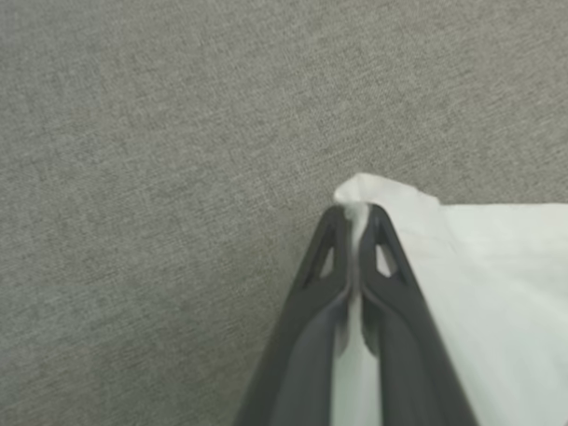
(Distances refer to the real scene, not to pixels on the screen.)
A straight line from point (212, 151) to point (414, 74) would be 8 centimetres long.
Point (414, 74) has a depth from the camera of 17 centimetres.
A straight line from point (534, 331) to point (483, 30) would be 12 centimetres long.
